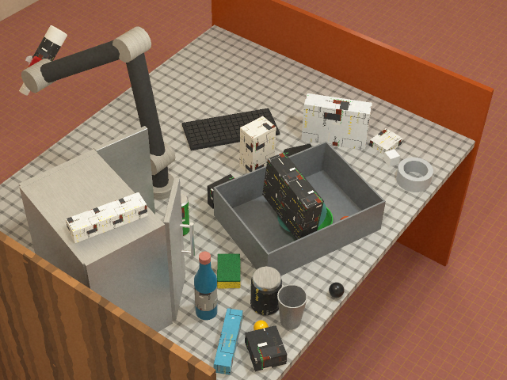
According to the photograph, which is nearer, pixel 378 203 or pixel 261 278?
pixel 261 278

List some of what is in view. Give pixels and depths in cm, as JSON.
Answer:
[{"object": "keyboard", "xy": [222, 128], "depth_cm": 293.8}]

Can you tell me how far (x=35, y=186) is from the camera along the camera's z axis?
2201 millimetres

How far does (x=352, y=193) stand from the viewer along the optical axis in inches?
106.72

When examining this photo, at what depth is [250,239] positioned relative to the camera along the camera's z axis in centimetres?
248.6

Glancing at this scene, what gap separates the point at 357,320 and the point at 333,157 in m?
0.748

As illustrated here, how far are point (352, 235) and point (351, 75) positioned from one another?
74.2 cm

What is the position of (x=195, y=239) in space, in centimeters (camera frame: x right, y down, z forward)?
(-17.1, 14.5, 261.1)

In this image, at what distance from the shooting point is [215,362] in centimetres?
226.7

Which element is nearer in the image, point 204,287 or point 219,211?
point 204,287

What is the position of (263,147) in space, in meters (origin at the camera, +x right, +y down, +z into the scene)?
(0.030, -0.130, 2.743)

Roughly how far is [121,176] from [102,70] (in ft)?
6.230

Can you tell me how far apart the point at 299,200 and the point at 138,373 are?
66.5cm

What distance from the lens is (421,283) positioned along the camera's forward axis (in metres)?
3.324

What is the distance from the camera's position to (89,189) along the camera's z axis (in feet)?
7.205

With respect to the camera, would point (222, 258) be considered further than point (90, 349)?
Yes

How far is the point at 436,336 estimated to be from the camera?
3.157m

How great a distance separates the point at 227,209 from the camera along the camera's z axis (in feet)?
8.392
